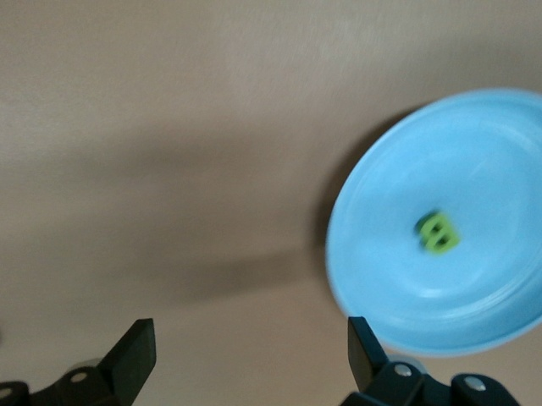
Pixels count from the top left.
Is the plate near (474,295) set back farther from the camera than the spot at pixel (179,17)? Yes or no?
yes

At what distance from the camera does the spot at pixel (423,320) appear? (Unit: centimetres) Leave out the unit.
26.4

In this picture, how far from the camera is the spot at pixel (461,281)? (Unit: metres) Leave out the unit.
0.260

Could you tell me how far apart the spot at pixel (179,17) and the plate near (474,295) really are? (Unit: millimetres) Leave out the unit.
297

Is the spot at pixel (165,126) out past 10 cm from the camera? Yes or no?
yes

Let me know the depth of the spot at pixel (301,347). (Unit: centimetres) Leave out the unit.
27.9

